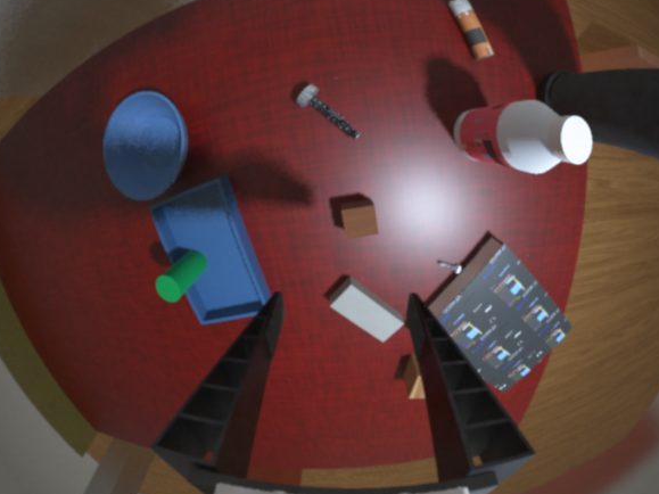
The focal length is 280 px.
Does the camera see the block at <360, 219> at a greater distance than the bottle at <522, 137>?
yes
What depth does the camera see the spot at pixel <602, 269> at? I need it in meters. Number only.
1.072
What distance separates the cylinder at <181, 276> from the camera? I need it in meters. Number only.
0.264
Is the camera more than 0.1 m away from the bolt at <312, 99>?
yes
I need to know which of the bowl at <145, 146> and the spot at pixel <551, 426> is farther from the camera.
spot at pixel <551, 426>
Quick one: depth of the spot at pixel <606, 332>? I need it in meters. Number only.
1.234
